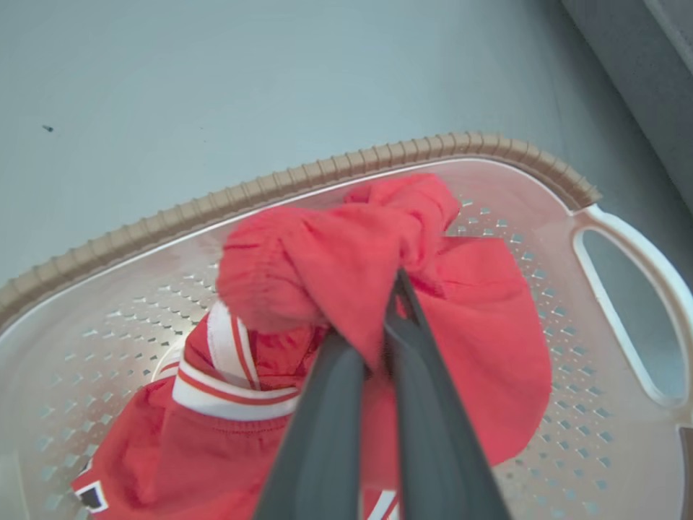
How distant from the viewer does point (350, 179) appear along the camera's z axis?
6.56 inches

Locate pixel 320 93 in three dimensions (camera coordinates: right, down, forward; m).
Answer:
(-0.024, -0.157, 0.331)

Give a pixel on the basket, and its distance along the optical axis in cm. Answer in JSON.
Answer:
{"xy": [216, 206], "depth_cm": 15.8}

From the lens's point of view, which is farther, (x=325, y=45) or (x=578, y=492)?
(x=325, y=45)

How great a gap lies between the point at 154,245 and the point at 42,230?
0.194 m

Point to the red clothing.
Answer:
(330, 266)

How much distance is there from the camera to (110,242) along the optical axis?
14.9 cm

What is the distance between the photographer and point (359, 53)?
0.342 metres

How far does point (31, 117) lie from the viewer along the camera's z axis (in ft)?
0.999

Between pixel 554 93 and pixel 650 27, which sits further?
pixel 554 93

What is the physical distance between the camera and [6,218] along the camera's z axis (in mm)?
289

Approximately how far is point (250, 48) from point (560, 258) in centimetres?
32.4

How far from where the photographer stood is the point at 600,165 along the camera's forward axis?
0.345m

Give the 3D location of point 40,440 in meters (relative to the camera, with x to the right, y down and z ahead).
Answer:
(-0.138, 0.081, 0.170)

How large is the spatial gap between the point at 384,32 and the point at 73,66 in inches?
11.17

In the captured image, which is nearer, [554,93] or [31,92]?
[31,92]

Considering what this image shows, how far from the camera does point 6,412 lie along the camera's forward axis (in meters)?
0.155

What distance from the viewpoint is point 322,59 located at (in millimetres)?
337

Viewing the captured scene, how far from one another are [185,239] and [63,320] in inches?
2.59
